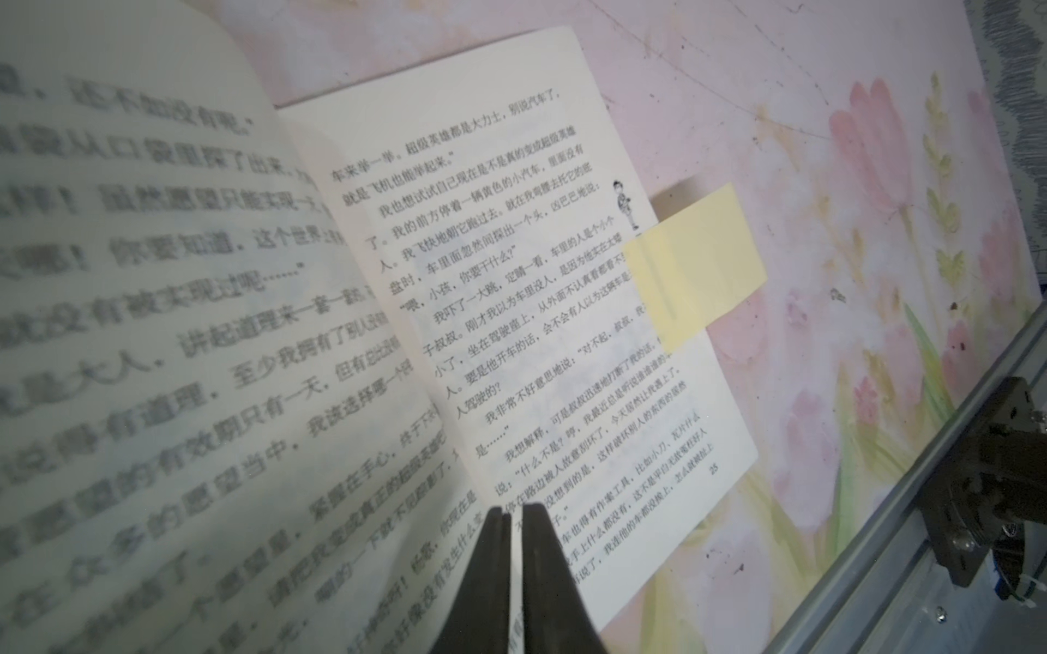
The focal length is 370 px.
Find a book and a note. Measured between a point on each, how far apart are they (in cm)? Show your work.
Book: pixel (511, 317), depth ≈ 13.7 cm
Note: pixel (696, 267), depth ≈ 17.0 cm
Offset across the image ≈ 8.8 cm
Depth offset = 17.0 - 13.7 = 3.3 cm
Straight-line distance = √(offset across the image² + depth offset²) = √(8.8² + 3.3²) = 9.4 cm
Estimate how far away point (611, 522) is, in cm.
14.7
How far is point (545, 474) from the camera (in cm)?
13.8
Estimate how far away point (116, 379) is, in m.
0.064
